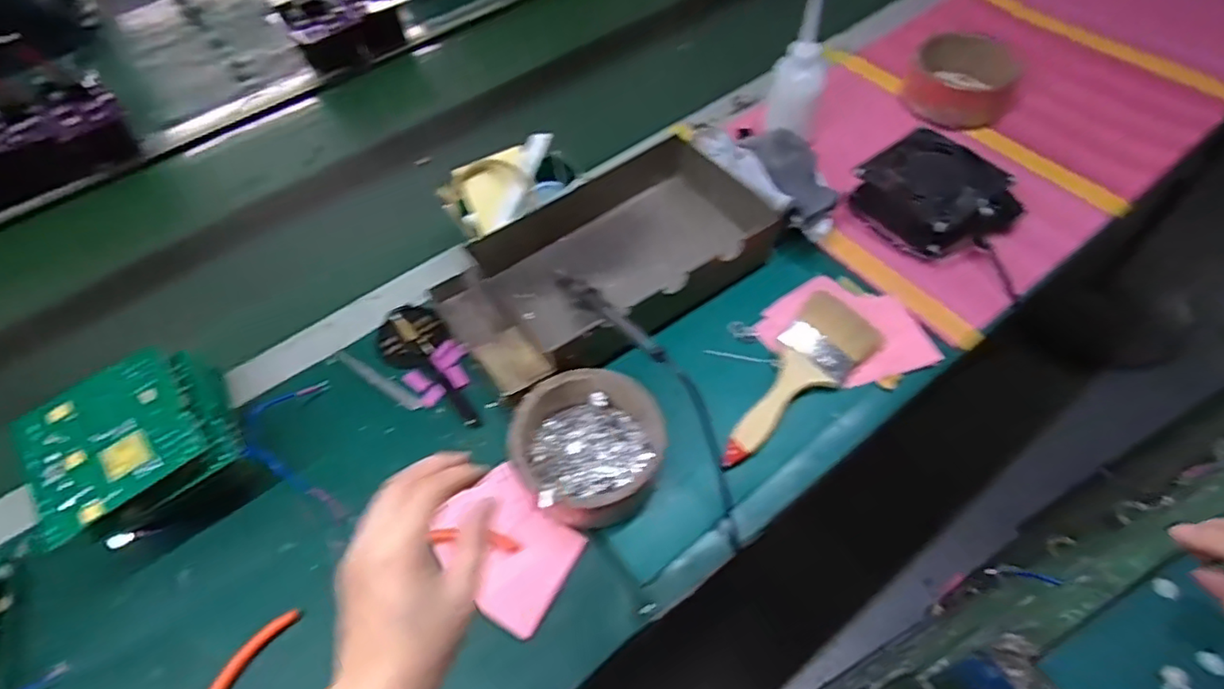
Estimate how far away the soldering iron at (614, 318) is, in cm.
57.9
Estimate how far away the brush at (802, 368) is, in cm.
57.2
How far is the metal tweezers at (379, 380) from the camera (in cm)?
61.0
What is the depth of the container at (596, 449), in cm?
53.5
